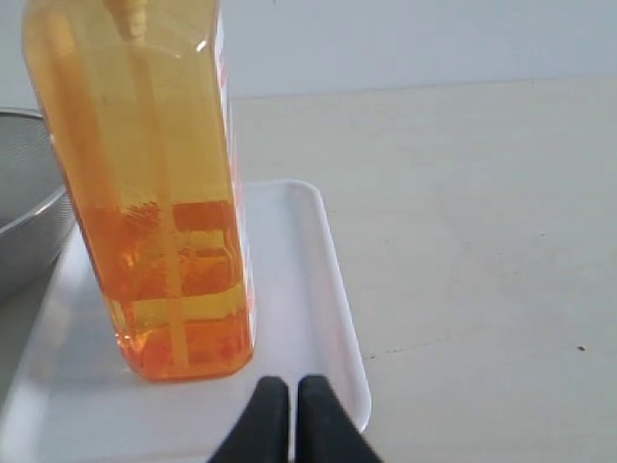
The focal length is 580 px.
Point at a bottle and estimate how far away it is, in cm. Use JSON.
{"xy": [128, 71], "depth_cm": 23.1}
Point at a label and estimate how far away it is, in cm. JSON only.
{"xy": [226, 97], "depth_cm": 26.9}
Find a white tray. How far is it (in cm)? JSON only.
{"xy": [81, 422], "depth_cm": 31.8}
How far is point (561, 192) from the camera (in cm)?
47.7
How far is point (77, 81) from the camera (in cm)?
23.1
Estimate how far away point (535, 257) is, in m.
0.41
